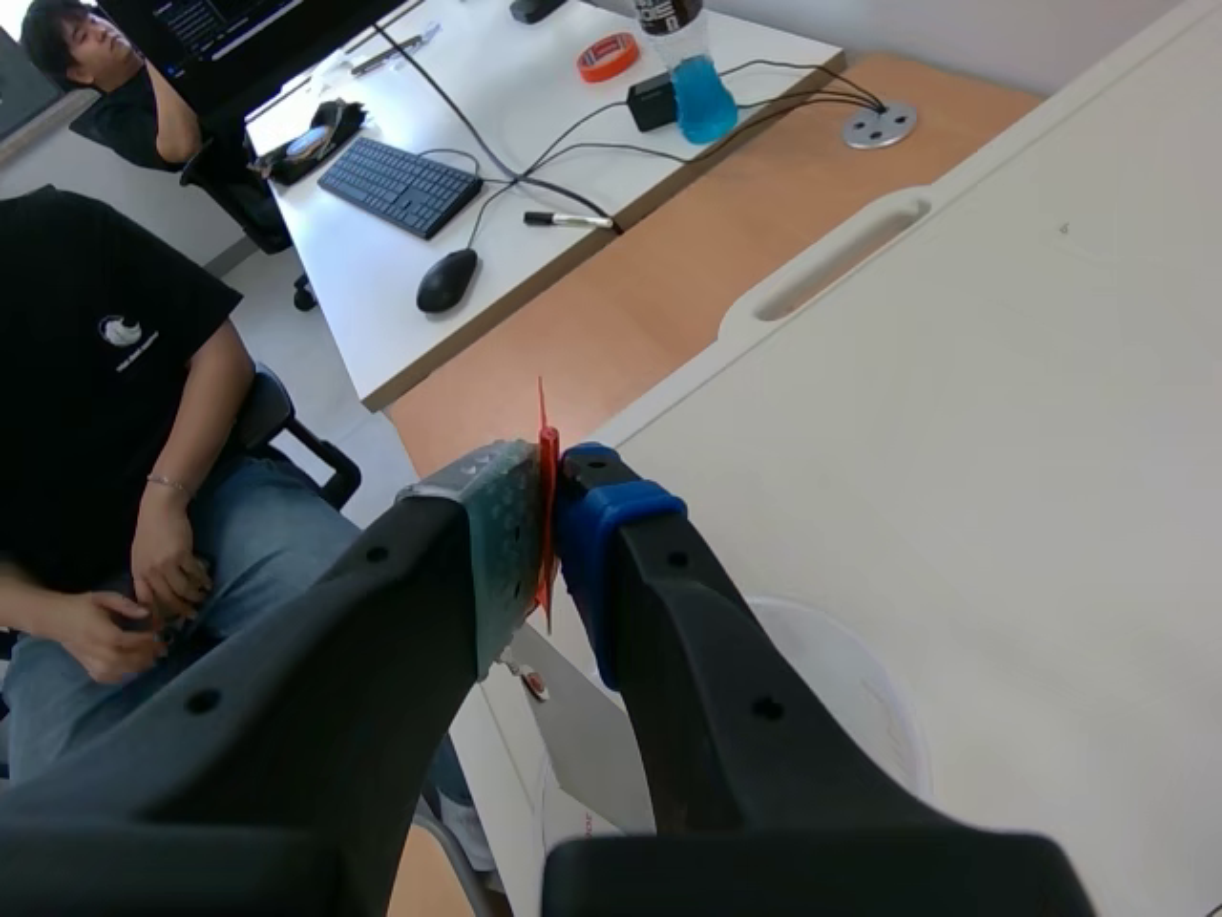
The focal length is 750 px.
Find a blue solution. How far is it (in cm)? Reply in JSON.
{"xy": [701, 96], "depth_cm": 84.2}
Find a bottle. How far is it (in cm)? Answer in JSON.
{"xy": [676, 29], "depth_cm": 77.5}
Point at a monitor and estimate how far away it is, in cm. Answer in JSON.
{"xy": [226, 52], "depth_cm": 104.1}
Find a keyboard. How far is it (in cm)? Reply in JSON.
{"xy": [417, 191], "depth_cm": 106.2}
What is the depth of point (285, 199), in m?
1.285
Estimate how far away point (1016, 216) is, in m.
0.341
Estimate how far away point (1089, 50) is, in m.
0.636
